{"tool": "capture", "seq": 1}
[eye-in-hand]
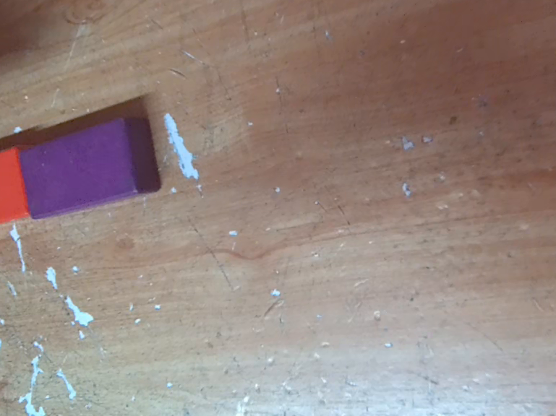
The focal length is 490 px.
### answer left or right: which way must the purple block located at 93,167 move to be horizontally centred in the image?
right

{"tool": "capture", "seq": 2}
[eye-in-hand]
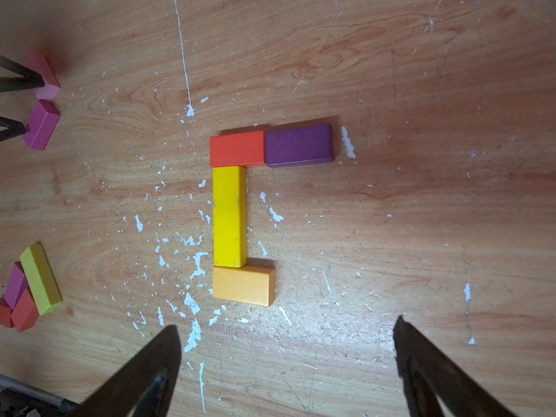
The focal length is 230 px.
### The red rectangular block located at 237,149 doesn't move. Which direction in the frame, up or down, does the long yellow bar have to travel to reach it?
up

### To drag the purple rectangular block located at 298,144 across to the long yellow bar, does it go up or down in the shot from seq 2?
down

